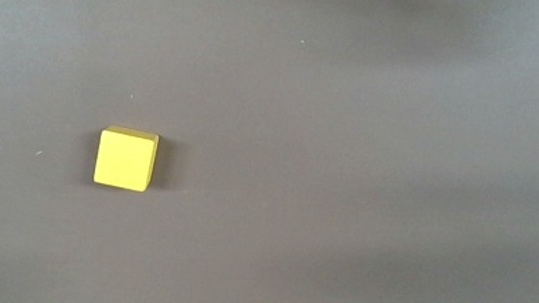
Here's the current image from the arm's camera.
the block aperture needed - 5.3 centimeters
